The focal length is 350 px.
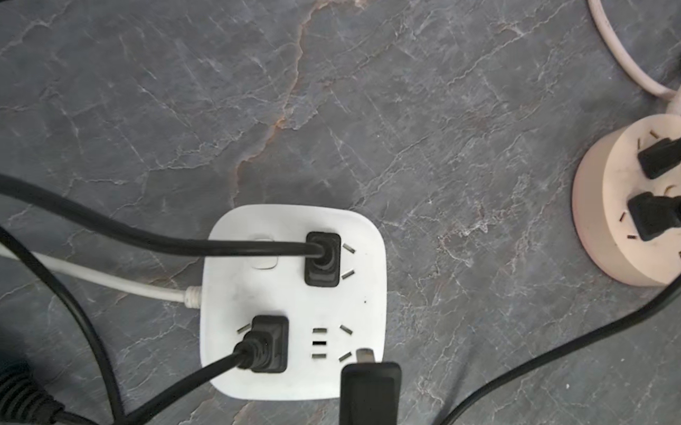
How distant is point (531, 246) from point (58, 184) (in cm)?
29.6

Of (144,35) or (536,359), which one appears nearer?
(536,359)

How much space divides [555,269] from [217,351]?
0.22 meters

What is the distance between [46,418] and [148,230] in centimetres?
9.9

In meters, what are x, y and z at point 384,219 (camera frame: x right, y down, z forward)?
(0.030, 0.005, 0.232)

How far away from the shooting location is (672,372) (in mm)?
225

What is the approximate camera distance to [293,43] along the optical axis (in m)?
0.25

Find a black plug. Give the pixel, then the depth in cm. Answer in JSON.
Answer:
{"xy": [369, 390], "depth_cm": 9.9}

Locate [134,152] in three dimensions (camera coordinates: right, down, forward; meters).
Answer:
(-0.120, -0.032, 0.230)

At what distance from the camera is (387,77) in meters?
0.25

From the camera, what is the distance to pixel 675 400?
221 millimetres

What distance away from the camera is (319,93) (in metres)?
0.24

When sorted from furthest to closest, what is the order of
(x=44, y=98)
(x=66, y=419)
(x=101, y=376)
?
(x=44, y=98), (x=101, y=376), (x=66, y=419)

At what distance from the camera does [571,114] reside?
252mm

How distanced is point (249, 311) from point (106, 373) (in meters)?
0.09

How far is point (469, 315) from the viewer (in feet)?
0.73

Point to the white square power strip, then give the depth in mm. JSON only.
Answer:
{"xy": [295, 301], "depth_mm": 191}

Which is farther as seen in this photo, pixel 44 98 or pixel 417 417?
pixel 44 98

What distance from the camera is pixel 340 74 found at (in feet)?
0.81
